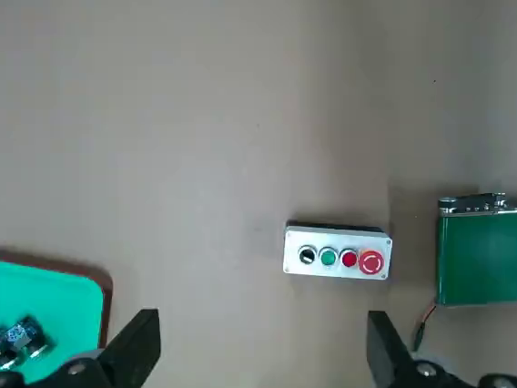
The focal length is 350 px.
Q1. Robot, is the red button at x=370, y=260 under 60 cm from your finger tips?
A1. Yes

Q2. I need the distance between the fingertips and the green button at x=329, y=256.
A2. 41 cm

